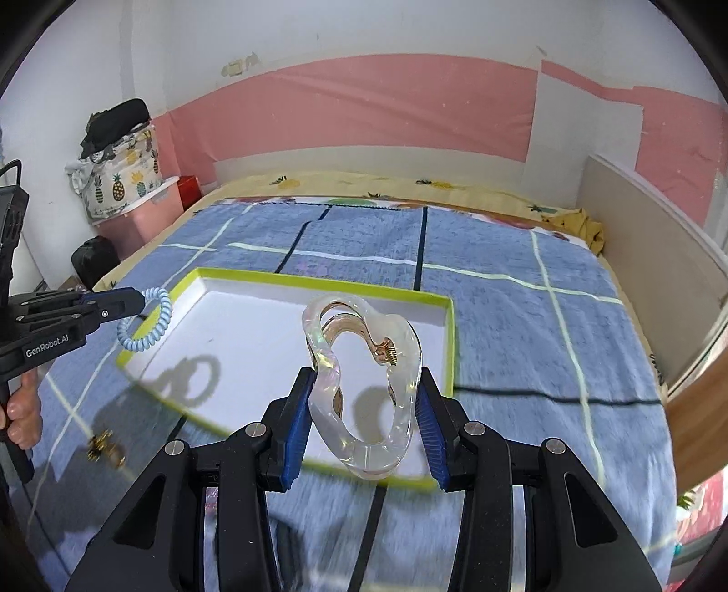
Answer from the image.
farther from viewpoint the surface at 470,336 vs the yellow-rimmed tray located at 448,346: surface at 470,336
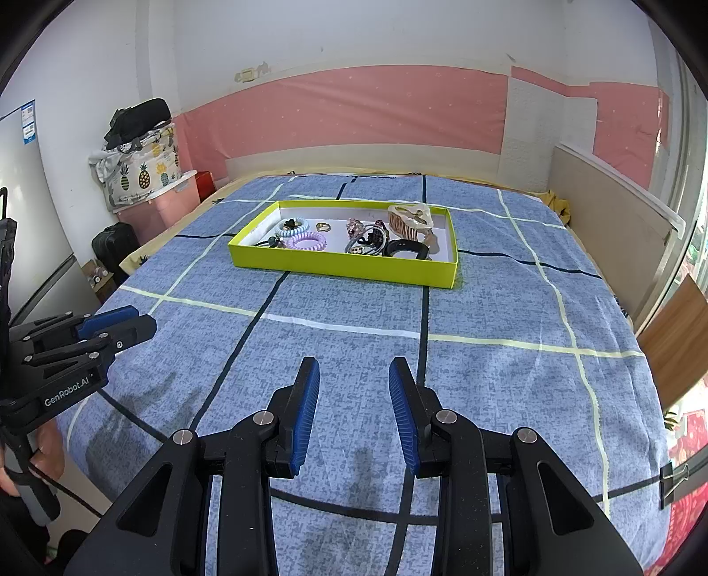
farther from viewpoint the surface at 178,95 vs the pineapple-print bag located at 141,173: surface at 178,95
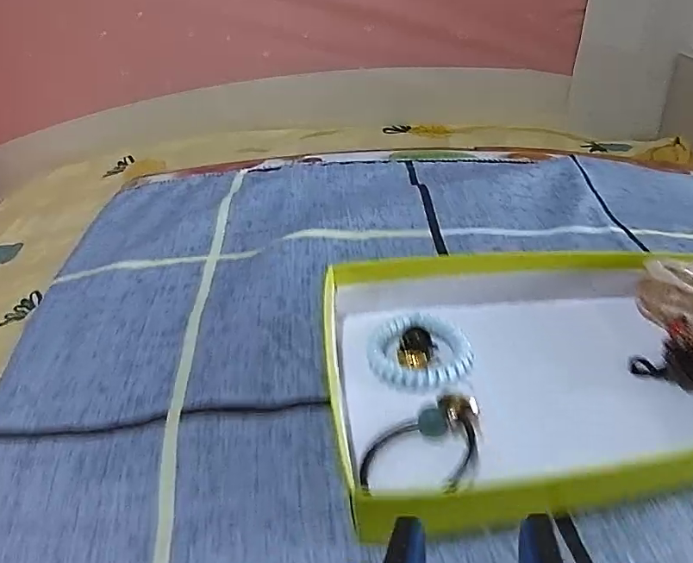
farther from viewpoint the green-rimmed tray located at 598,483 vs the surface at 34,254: surface at 34,254
